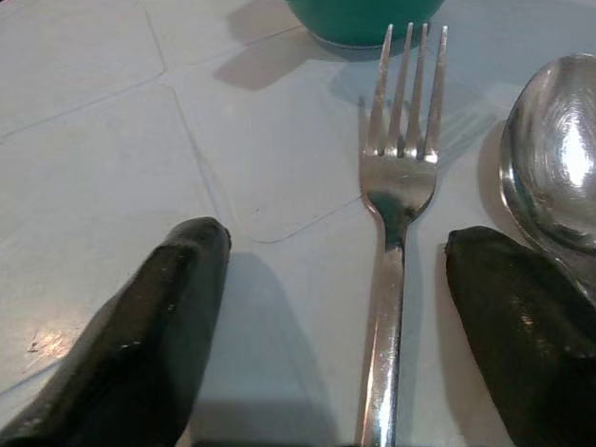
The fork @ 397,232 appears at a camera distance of 104 mm.
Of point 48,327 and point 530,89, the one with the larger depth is point 530,89.
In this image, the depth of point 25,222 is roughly 116 mm.
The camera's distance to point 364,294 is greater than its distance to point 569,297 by 30 mm.
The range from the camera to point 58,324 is 97 mm.
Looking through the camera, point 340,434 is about 78 mm away.
